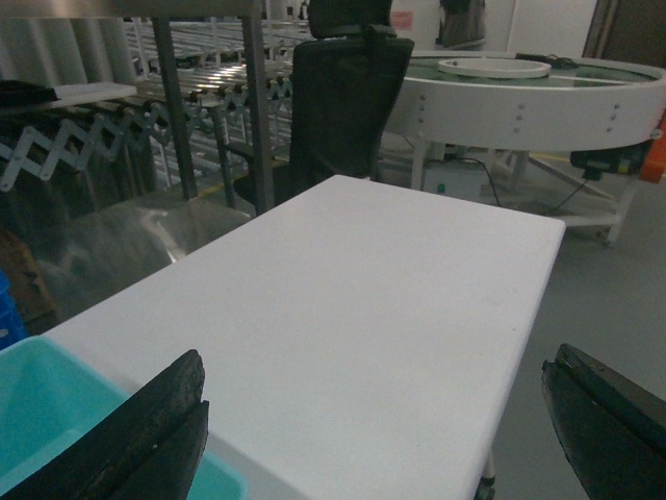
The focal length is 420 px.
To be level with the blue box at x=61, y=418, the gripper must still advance 6.3 inches.
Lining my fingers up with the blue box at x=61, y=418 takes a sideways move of 9.5 inches to the left.
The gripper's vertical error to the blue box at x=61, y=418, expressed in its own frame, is 8.7 inches down.
